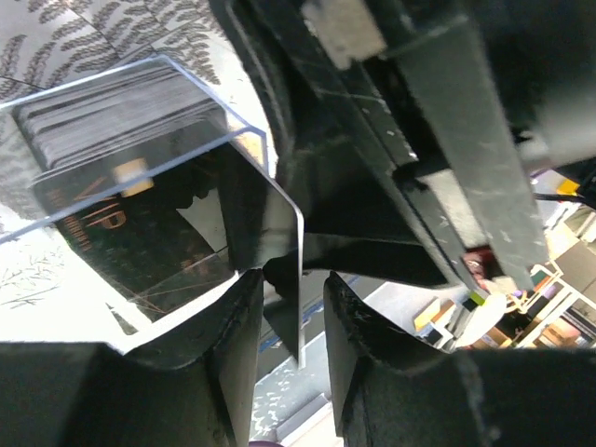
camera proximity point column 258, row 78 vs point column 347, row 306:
Point column 258, row 78
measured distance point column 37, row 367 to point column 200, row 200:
0.113 metres
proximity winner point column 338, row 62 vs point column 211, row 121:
Point column 338, row 62
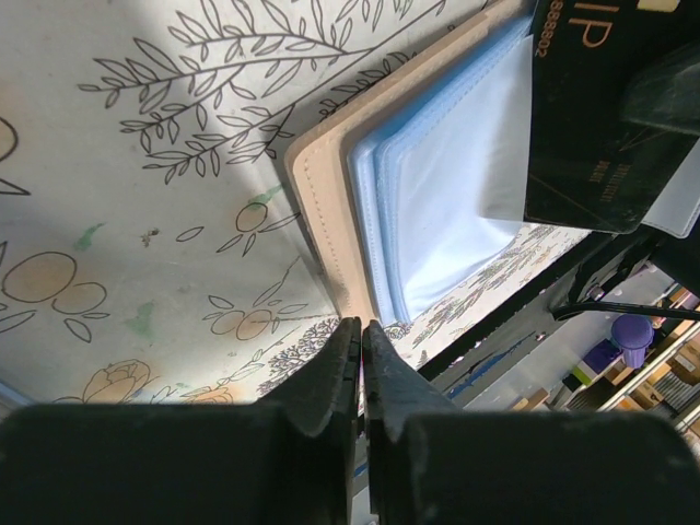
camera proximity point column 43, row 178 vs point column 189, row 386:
Point column 43, row 178
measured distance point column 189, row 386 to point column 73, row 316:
0.051 metres
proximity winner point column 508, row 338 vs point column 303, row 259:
Point column 303, row 259
